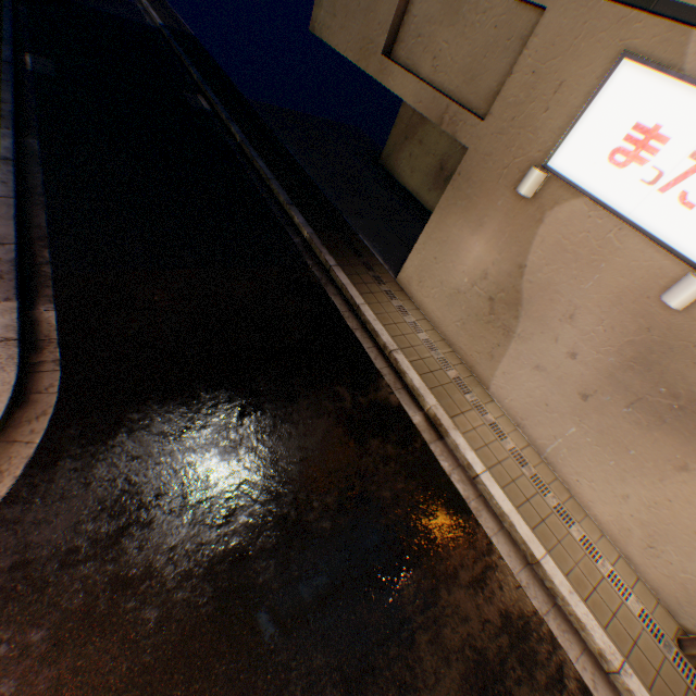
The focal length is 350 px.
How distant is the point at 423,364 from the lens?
7168mm

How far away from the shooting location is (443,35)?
7.23m

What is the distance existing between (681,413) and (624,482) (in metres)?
1.42

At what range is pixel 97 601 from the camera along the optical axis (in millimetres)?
3387

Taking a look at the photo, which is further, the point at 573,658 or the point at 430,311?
the point at 430,311

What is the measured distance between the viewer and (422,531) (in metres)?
5.02

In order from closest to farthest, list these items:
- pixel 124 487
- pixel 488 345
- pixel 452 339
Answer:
pixel 124 487, pixel 488 345, pixel 452 339

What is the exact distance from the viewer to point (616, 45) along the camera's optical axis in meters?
4.83

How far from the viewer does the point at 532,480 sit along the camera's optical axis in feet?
20.1

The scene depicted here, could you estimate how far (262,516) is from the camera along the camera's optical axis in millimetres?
4410

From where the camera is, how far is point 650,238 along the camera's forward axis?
15.3ft

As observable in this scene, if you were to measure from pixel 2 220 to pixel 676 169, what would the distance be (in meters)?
10.0

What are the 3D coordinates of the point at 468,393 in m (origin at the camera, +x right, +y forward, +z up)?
(2.44, 7.07, -0.92)

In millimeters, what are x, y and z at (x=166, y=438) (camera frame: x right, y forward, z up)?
(-2406, 4625, -1207)

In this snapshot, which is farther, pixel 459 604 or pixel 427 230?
pixel 427 230

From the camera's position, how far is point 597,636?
4668 millimetres

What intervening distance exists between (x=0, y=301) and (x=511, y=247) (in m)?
8.13

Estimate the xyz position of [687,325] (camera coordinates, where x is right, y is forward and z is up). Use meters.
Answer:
(4.55, 4.66, 0.30)

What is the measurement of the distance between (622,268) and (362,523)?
5286 millimetres

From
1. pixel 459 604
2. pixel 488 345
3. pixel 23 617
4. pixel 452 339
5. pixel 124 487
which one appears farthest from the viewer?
pixel 452 339

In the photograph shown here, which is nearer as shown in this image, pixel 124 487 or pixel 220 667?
pixel 220 667

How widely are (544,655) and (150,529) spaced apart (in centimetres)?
515

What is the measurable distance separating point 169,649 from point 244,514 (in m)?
1.36
